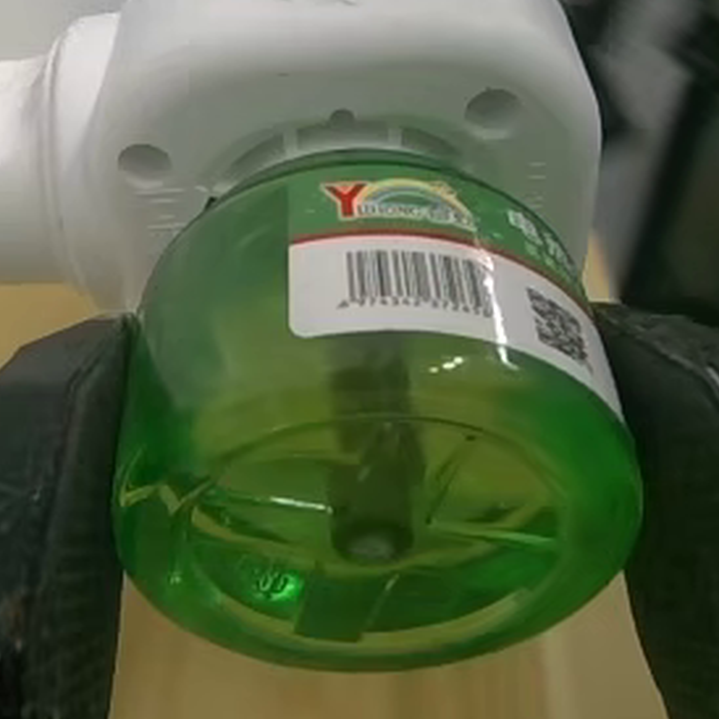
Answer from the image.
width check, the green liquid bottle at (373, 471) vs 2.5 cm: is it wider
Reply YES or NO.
YES

